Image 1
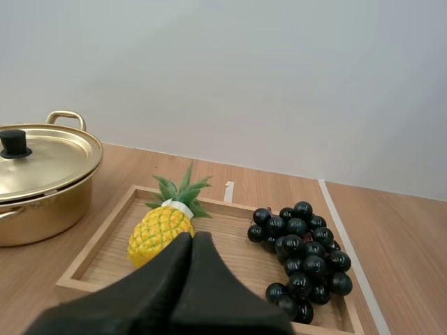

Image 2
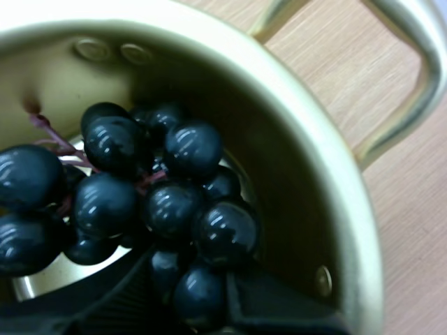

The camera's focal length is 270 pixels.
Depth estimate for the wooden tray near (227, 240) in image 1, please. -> 31.9cm
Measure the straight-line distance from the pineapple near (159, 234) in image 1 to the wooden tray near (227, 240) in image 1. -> 10.6cm
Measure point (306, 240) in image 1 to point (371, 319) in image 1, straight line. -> 9.7cm
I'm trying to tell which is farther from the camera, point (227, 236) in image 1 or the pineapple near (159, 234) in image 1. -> point (227, 236) in image 1
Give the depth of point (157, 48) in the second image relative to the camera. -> 7.8cm
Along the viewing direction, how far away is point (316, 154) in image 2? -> 7.0cm
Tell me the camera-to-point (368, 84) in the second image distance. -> 15.0cm
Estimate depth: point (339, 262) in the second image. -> 7.0cm
